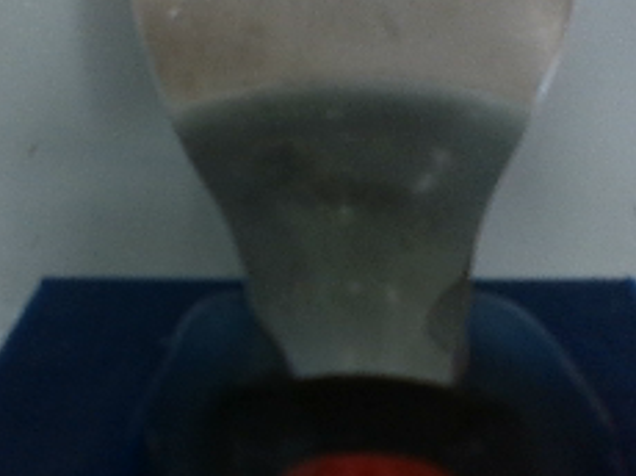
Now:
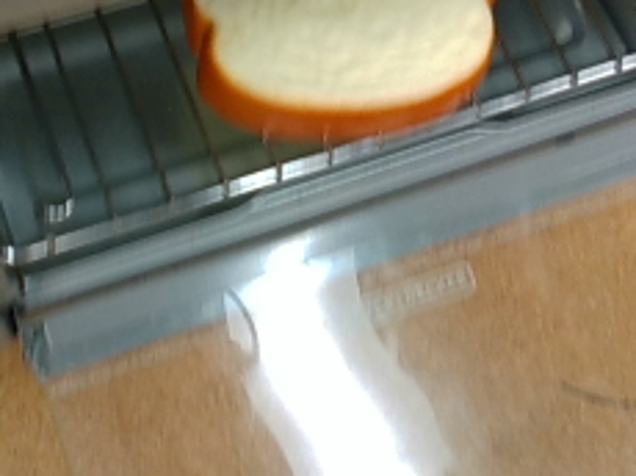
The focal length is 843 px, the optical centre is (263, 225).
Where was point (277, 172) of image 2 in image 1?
out of view
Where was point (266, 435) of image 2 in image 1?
out of view
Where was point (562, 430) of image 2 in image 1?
out of view
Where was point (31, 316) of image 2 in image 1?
out of view
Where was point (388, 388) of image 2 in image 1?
out of view
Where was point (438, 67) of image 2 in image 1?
out of view
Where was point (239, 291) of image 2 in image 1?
out of view
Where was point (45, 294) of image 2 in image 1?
out of view
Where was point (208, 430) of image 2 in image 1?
out of view
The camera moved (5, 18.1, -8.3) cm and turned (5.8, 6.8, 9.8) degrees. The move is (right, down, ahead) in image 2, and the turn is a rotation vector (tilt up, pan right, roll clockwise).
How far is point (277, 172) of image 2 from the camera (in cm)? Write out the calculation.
Match in image 1: out of view, so can't triangulate
Estimated depth ≈ 26.9 cm
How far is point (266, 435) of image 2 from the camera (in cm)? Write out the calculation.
Match in image 1: out of view, so can't triangulate
Estimated depth ≈ 37.1 cm
